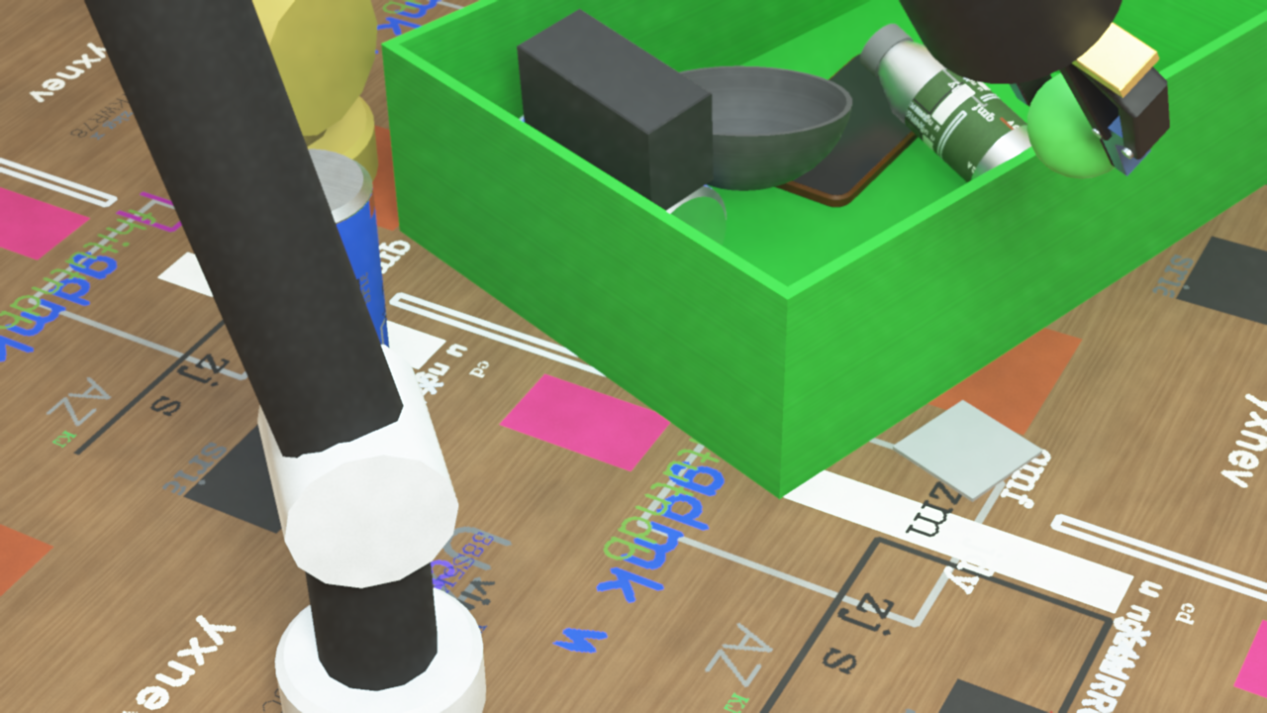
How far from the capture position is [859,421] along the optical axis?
41.30 inches

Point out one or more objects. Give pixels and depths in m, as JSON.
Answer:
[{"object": "box", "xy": [618, 108], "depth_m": 1.070}, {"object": "bowl", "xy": [770, 112], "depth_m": 1.212}]

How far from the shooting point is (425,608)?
884mm

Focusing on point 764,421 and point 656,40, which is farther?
point 656,40

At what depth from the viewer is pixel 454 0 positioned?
1.408 metres

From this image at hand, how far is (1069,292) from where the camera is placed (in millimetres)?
1133

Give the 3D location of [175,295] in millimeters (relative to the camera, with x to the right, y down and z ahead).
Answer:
(-246, -33, 1164)

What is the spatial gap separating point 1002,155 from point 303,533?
1.708ft

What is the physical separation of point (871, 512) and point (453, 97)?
299 millimetres

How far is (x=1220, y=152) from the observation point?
46.31 inches

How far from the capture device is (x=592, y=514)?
40.39 inches

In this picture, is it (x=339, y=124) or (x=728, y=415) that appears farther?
(x=339, y=124)

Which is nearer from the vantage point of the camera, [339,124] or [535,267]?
[535,267]

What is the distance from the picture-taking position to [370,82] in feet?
4.364

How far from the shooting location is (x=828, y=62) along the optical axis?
1.336m

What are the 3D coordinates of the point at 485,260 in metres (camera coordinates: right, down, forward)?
(-0.079, -0.051, 1.149)

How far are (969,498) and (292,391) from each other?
377 millimetres

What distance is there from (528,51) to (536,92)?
2.4cm
